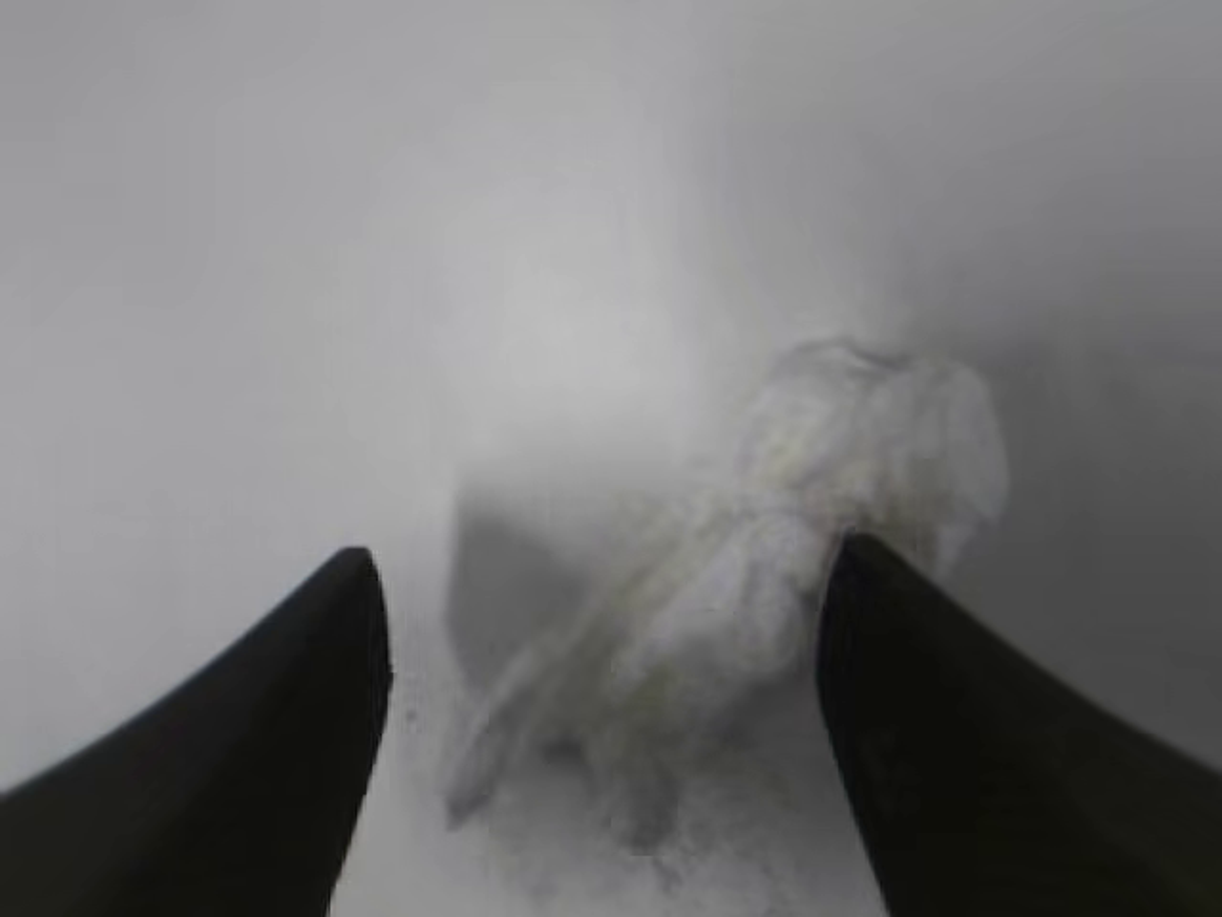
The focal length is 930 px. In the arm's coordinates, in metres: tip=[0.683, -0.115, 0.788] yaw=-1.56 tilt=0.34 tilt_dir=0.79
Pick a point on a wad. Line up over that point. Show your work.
Wad: at (764, 572)
Going straight down, the gripper lands at: (616, 603)
Offset right in the picture ≈ 0.019 m
Offset up in the picture ≈ 0.007 m
Picture right, in the arm's axes = (cos(yaw), sin(yaw)) = (cos(-1.56), sin(-1.56)) = (0.011, -1.000)
Picture up, in the arm's axes = (-sin(yaw), cos(yaw)) = (1.000, 0.011)
Move = offset right × picture right + offset up × picture up = 0.019 × (0.011, -1.000) + 0.007 × (1.000, 0.011) = (0.007, -0.019) m
Goal = tip + move = (0.683, -0.115) + (0.007, -0.019) = (0.690, -0.134) m
Distance to move = √(0.007² + (-0.019)²) = 0.02025 m
Lined up before the move (within 0.02 m)? 0.02025 ≥ 0.02, so no
